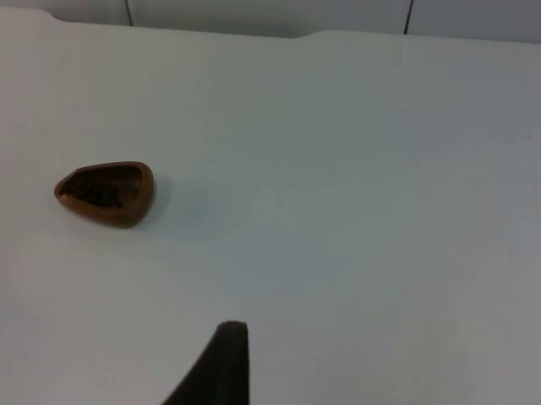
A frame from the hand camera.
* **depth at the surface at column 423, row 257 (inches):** 18.5
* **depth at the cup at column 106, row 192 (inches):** 20.1
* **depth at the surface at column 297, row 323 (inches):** 16.8
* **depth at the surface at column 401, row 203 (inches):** 20.3
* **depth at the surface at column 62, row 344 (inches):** 16.4
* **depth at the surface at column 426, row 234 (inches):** 19.3
